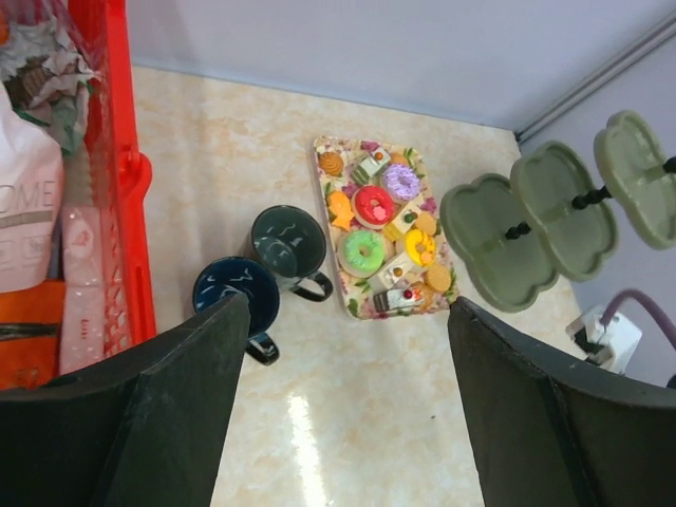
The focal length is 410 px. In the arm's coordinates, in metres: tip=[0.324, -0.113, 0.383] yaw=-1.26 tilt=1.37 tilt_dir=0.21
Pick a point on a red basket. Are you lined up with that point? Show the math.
Red basket: pixel (120, 169)
Where the gripper would land if lowered vertically: (198, 412)
Gap right in the image ~ -0.100 m
Gap up in the image ~ 0.110 m
Image right, in the arm's axes = (cos(yaw), sin(yaw)) = (cos(-1.26), sin(-1.26)) = (0.306, -0.952)
Image up, in the arm's axes = (-sin(yaw), cos(yaw)) = (0.952, 0.306)
Move = gap right * image right + gap up * image up = -0.100 * (0.306, -0.952) + 0.110 * (0.952, 0.306) = (0.074, 0.129) m
Target = tip + move = (0.324, -0.113) + (0.074, 0.129) = (0.398, 0.016) m
Length of the move = sqrt(0.074**2 + 0.129**2) = 0.149 m
Lined up (within 0.02 m)? 0.149 >= 0.02, so no
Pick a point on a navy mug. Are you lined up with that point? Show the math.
Navy mug: pixel (226, 277)
Where the gripper would land if lowered vertically: (198, 412)
Gap right in the image ~ 0.000 m
Gap up in the image ~ 0.134 m
Image right, in the arm's axes = (cos(yaw), sin(yaw)) = (cos(-1.26), sin(-1.26)) = (0.306, -0.952)
Image up, in the arm's axes = (-sin(yaw), cos(yaw)) = (0.952, 0.306)
Move = gap right * image right + gap up * image up = 0.000 * (0.306, -0.952) + 0.134 * (0.952, 0.306) = (0.128, 0.041) m
Target = tip + move = (0.324, -0.113) + (0.128, 0.041) = (0.452, -0.072) m
Length of the move = sqrt(0.128**2 + 0.041**2) = 0.134 m
Lined up (within 0.02 m)? 0.134 >= 0.02, so no
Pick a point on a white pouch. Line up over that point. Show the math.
White pouch: pixel (32, 163)
Where the gripper would land if lowered vertically: (198, 412)
Gap right in the image ~ -0.156 m
Gap up in the image ~ 0.122 m
Image right, in the arm's axes = (cos(yaw), sin(yaw)) = (cos(-1.26), sin(-1.26)) = (0.306, -0.952)
Image up, in the arm's axes = (-sin(yaw), cos(yaw)) = (0.952, 0.306)
Move = gap right * image right + gap up * image up = -0.156 * (0.306, -0.952) + 0.122 * (0.952, 0.306) = (0.068, 0.186) m
Target = tip + move = (0.324, -0.113) + (0.068, 0.186) = (0.392, 0.073) m
Length of the move = sqrt(0.068**2 + 0.186**2) = 0.198 m
Lined up already (within 0.02 m)? 0.198 >= 0.02, so no
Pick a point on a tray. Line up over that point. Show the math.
Tray: pixel (357, 295)
Where the gripper would land if lowered vertically: (198, 412)
Gap right in the image ~ 0.190 m
Gap up in the image ~ 0.168 m
Image right, in the arm's axes = (cos(yaw), sin(yaw)) = (cos(-1.26), sin(-1.26)) = (0.306, -0.952)
Image up, in the arm's axes = (-sin(yaw), cos(yaw)) = (0.952, 0.306)
Move = gap right * image right + gap up * image up = 0.190 * (0.306, -0.952) + 0.168 * (0.952, 0.306) = (0.218, -0.129) m
Target = tip + move = (0.324, -0.113) + (0.218, -0.129) = (0.542, -0.242) m
Length of the move = sqrt(0.218**2 + (-0.129)**2) = 0.253 m
Lined up already (within 0.02 m)? 0.253 >= 0.02, so no
